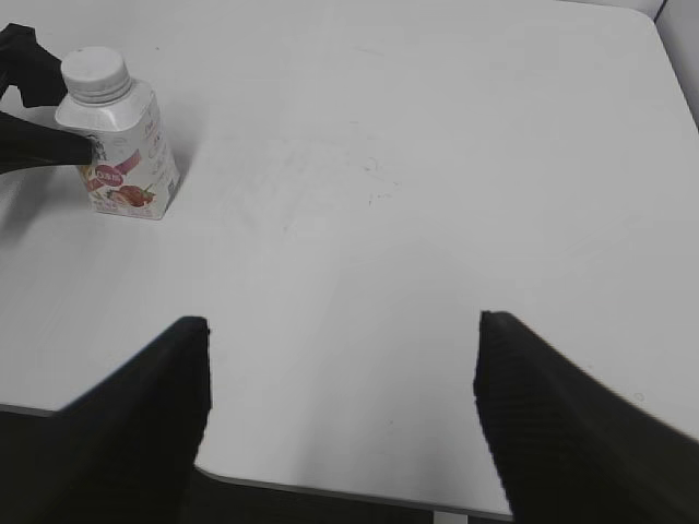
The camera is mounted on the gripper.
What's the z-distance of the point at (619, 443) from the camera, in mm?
71 millimetres
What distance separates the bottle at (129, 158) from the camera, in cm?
38.3 centimetres
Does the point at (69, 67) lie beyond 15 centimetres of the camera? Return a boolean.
True
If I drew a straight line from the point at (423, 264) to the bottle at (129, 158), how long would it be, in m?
0.231 metres
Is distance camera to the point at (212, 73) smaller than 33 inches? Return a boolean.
True
